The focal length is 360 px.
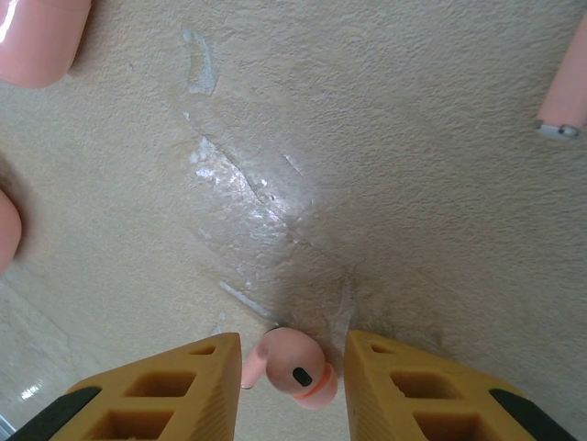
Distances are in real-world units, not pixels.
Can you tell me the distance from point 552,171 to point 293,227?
0.05m

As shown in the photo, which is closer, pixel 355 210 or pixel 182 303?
pixel 355 210

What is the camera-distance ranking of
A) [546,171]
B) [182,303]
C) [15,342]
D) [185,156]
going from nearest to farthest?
[546,171] < [185,156] < [182,303] < [15,342]

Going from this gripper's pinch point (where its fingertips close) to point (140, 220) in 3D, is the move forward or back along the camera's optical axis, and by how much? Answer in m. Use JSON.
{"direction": "forward", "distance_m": 0.018}

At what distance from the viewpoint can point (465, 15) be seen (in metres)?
0.06

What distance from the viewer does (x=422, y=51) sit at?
0.213ft

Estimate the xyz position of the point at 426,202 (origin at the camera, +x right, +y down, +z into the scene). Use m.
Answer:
(0.028, -0.003, 0.073)

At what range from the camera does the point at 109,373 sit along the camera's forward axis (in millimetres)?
70

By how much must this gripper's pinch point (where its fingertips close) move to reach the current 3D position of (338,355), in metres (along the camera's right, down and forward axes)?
(0.012, 0.002, 0.002)

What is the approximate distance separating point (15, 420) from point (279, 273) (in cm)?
23.5

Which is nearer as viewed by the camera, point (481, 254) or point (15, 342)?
point (481, 254)

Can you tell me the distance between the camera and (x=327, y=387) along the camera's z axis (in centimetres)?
9.3

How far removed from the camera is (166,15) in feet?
0.28

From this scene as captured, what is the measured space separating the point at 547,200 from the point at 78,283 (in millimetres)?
152

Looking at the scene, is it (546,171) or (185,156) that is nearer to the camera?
(546,171)

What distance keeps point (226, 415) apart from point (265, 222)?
4.5cm

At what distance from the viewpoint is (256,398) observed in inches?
4.57

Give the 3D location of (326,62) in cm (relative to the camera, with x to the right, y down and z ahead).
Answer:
(0.7, -3.2, 7.3)

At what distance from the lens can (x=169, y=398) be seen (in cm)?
6.1

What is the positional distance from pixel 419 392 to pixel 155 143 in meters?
0.09

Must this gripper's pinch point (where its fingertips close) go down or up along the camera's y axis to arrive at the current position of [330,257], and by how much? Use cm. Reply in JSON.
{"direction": "up", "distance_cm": 2.4}

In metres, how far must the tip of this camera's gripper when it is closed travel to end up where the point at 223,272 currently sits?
0.03

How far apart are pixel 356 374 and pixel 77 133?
0.11m

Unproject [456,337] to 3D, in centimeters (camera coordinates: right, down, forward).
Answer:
(3.7, 2.7, 8.0)

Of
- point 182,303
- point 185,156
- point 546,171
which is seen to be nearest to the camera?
point 546,171

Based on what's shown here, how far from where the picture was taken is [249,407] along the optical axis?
0.390 ft

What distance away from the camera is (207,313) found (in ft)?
0.37
